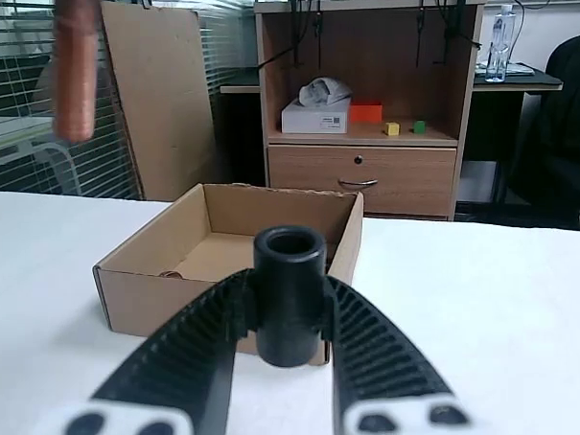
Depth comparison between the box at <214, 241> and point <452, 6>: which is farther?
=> point <452, 6>
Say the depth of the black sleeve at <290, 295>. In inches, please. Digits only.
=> 4.4
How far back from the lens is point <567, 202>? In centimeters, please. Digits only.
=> 168.2
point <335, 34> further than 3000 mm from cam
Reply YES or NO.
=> NO
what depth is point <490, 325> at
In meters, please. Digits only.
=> 0.295
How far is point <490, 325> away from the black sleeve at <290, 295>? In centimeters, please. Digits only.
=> 23.5
